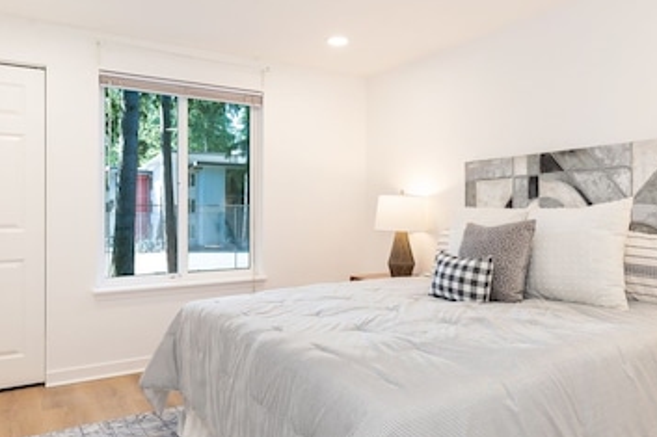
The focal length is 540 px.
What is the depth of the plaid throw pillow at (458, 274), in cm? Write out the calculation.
Edge pixels: (431, 277), (493, 277)
True span: about 30.0 cm
Apparent span = 493 - 431 = 62 px
Distance from the camera = focal length * true span / apparent span = 540 * 30.0 / 62 = 261.3 cm
